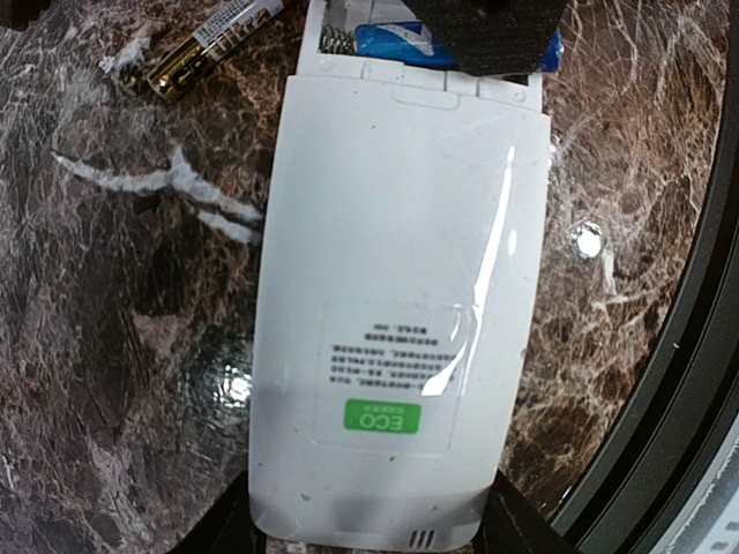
[request] depth of the remote control at pixel <400, 299>
No need to be exact.
[reply] about 0.07 meters
[request] Estimate the distance from the camera to point <53, 345>. No need to be exact.
[reply] about 0.09 meters
[request] Checking: how far is the blue battery at pixel <393, 39> from my camera right now? No need to be exact.
[reply] about 0.07 meters
